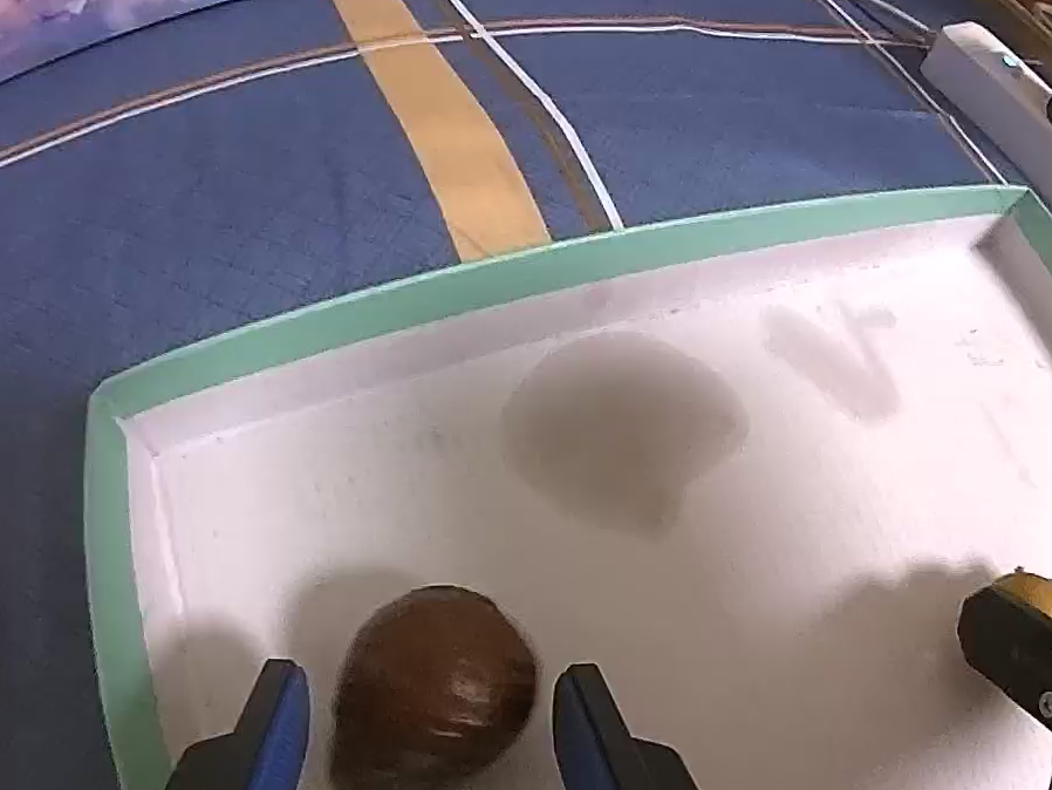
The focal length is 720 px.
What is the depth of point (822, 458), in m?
0.159
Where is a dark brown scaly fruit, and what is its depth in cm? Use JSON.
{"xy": [434, 697], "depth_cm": 10.4}
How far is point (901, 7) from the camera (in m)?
0.266
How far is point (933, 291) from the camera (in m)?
0.180
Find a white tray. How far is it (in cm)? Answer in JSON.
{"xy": [733, 460], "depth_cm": 15.9}
